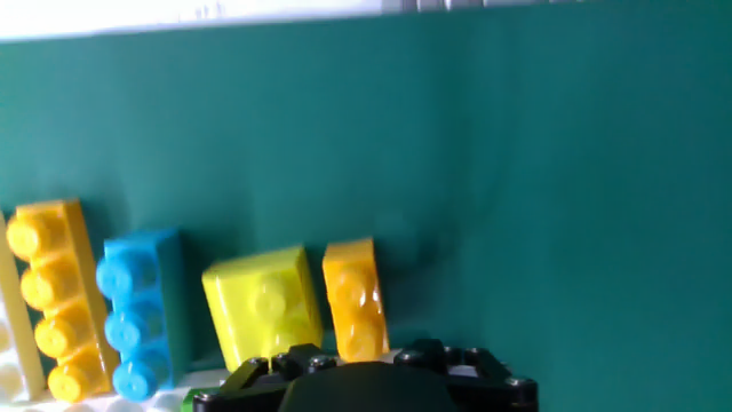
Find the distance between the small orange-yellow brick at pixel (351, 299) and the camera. 29 centimetres
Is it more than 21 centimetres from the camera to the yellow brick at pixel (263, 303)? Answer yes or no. Yes
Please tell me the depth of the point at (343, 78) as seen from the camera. 33 centimetres
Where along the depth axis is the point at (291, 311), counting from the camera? 31 centimetres
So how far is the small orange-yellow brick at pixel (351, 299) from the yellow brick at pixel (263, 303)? 5 centimetres
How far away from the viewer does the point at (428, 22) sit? 32 centimetres
